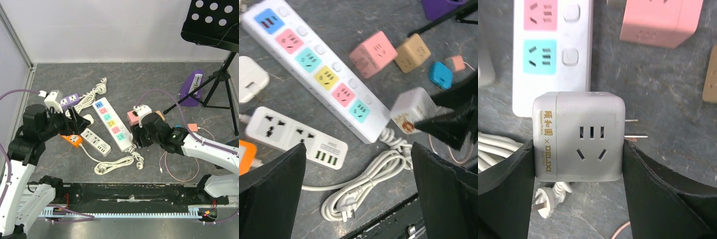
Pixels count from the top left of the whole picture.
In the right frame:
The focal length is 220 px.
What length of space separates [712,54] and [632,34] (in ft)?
0.279

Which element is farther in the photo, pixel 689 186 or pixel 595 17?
pixel 595 17

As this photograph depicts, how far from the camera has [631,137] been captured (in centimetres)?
24.1

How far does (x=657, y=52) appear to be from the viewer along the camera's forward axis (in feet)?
0.768

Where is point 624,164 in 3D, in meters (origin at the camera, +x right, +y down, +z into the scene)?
(0.016, 0.028, 0.133)

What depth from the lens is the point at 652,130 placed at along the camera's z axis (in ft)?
0.792

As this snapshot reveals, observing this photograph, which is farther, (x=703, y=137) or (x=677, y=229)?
(x=703, y=137)

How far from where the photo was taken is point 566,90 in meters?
0.211

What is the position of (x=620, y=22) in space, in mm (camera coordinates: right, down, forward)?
(24, -105, 233)

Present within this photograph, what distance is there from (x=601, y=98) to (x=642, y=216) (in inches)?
2.70

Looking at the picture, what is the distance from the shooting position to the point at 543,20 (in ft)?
0.677

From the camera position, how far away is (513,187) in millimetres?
88

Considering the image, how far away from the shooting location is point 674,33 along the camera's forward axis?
18.5cm

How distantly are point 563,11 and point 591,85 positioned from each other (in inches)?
3.13

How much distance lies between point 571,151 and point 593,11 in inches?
6.73

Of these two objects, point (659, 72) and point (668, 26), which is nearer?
point (668, 26)

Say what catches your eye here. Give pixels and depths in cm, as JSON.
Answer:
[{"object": "white cube plug adapter", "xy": [578, 137], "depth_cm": 13.0}, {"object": "long white power strip", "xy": [552, 50], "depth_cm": 20.8}]

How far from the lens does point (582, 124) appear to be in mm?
129
